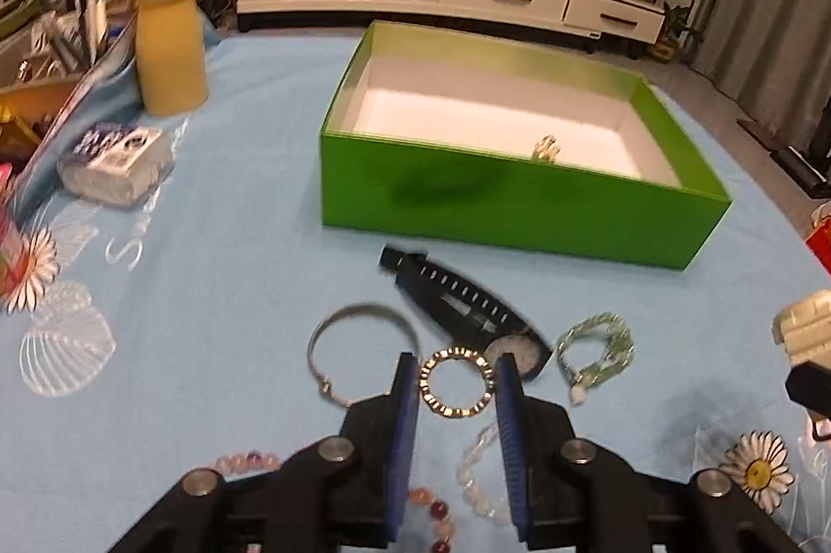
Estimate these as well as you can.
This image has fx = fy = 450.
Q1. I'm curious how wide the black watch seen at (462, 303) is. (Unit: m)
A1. 0.034

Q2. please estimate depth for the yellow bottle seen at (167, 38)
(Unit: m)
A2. 0.297

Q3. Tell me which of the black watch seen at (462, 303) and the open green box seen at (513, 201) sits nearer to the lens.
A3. black watch

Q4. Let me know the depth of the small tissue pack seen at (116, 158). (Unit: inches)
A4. 9.7

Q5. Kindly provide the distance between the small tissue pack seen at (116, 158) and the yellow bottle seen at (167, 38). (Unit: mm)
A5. 130

